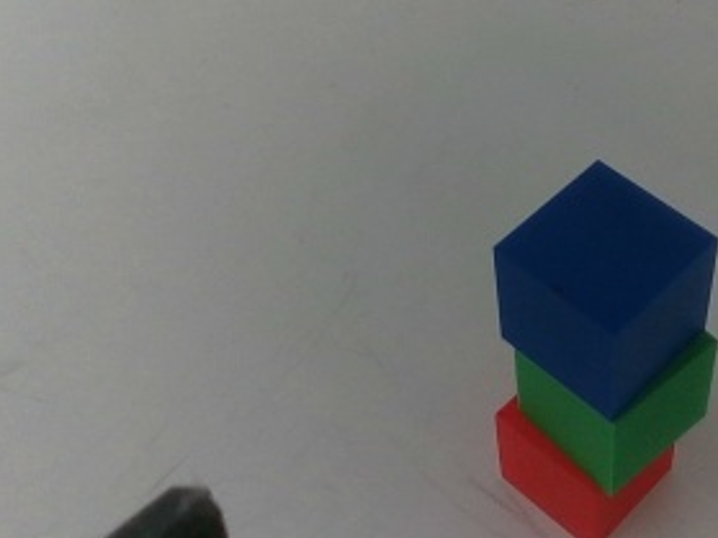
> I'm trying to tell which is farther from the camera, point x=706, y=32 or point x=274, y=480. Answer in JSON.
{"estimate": "point x=706, y=32"}
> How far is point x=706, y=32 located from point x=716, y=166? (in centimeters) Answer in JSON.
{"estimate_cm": 9.2}
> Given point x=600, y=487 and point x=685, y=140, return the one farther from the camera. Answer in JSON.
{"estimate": "point x=685, y=140"}
